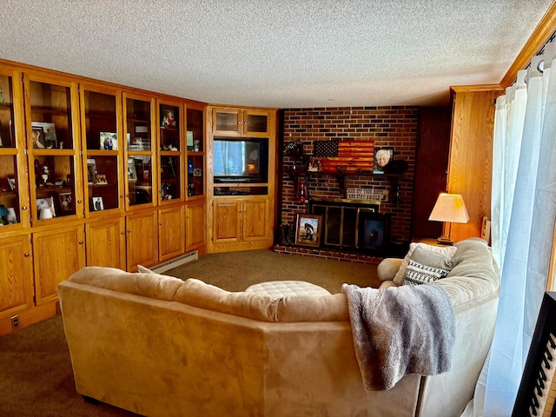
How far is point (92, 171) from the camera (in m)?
3.97
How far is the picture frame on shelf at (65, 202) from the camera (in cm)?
370.3
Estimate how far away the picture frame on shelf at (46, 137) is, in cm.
349.8
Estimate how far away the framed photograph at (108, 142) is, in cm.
410.2
